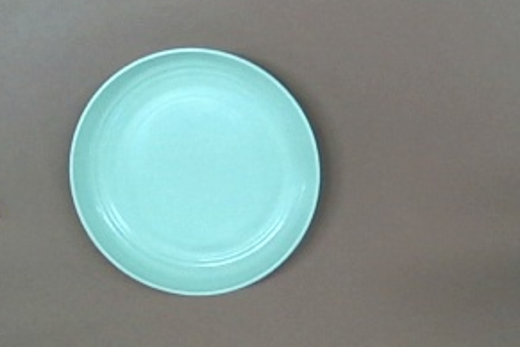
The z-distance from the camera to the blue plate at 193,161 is 56.6cm.
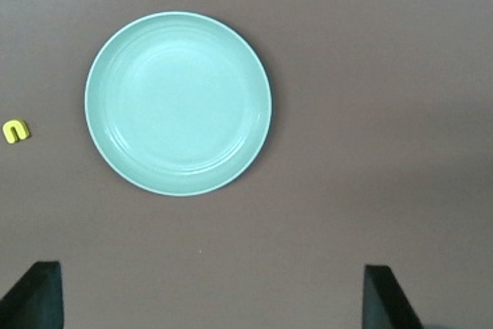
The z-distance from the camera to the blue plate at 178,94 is 56.3cm.
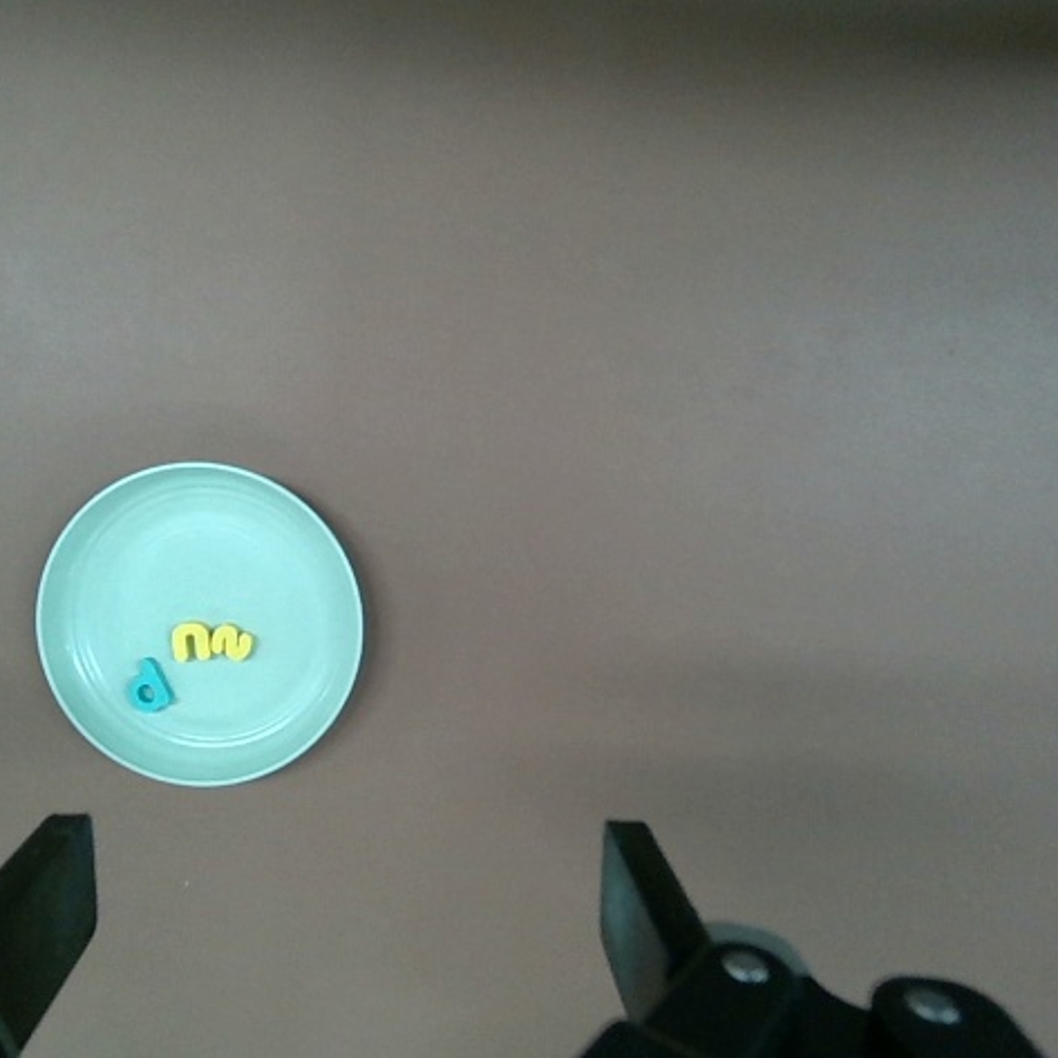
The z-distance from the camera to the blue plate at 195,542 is 53.7cm.
